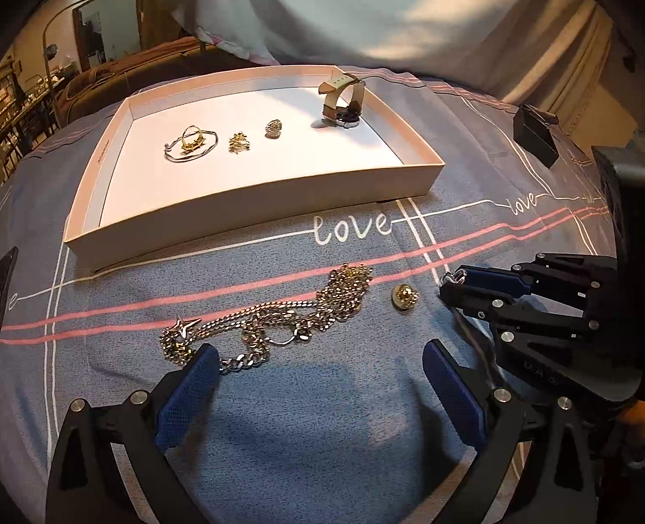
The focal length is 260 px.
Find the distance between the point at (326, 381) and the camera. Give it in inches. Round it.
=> 5 inches.
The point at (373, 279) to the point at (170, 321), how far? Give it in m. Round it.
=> 0.13 metres.
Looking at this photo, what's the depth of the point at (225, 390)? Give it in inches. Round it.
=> 4 inches.
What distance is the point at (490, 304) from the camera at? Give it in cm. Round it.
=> 12 centimetres.
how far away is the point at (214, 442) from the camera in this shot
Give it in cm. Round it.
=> 9 centimetres.
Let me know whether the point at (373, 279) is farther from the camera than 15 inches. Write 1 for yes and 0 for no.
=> 0
